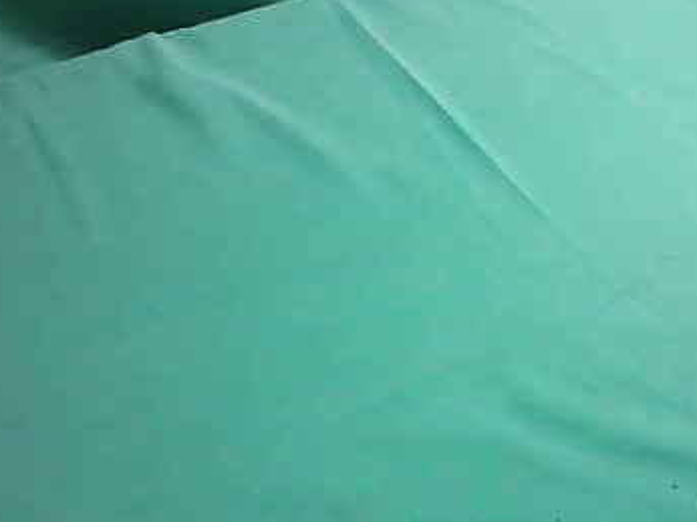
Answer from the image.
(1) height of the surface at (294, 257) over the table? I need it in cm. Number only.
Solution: 0.0
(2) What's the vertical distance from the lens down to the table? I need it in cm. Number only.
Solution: 34.9
